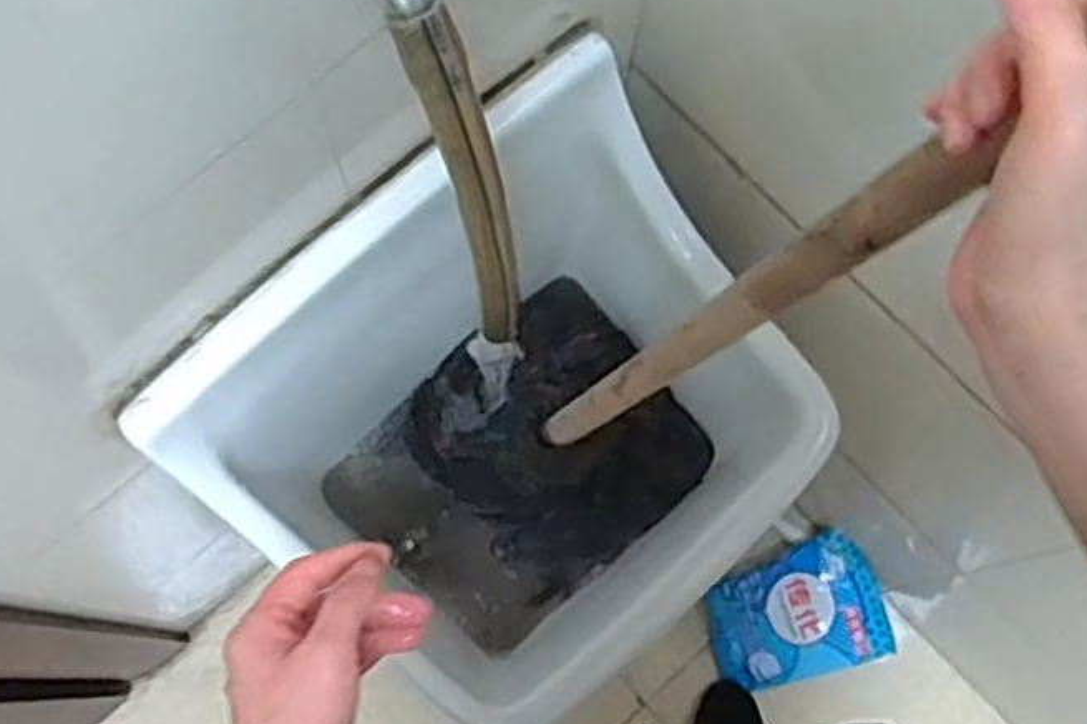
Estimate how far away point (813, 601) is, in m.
1.329
